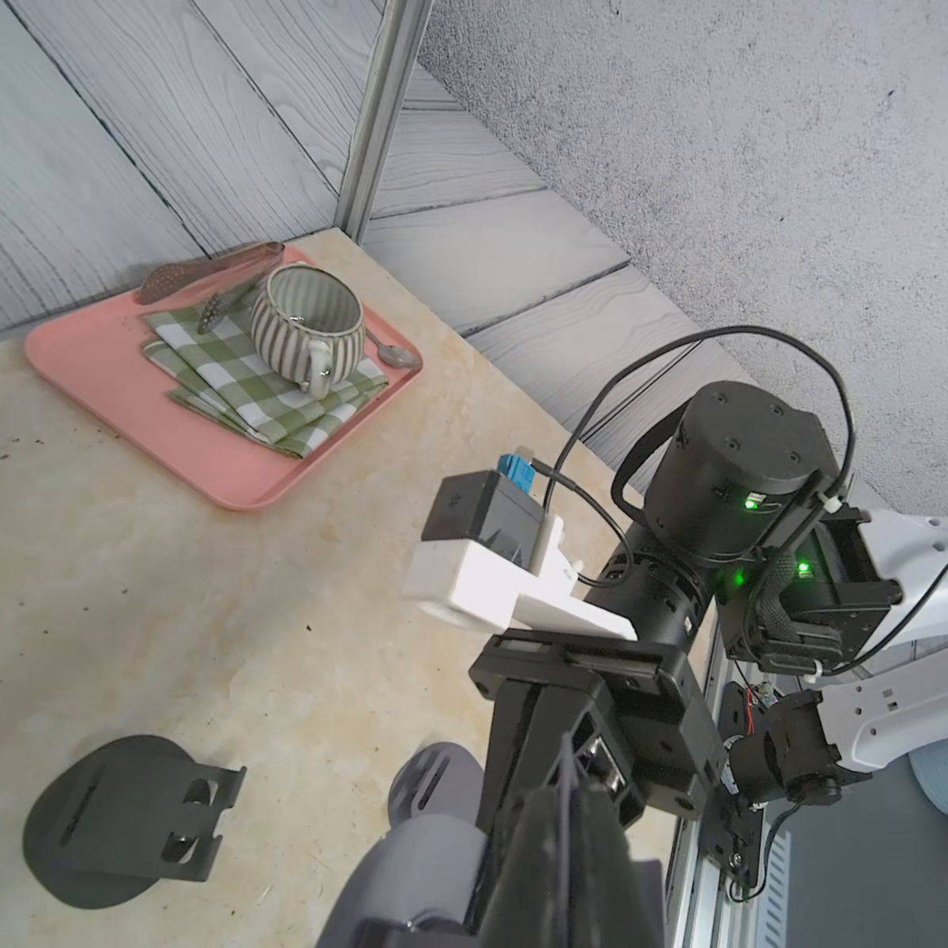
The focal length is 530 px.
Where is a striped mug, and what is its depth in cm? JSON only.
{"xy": [302, 347], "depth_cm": 47.7}
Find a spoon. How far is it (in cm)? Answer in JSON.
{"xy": [397, 357], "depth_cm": 62.0}
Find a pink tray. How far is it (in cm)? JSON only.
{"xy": [86, 347], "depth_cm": 43.8}
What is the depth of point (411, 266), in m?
0.74
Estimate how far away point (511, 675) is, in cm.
20.6
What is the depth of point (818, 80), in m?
0.49
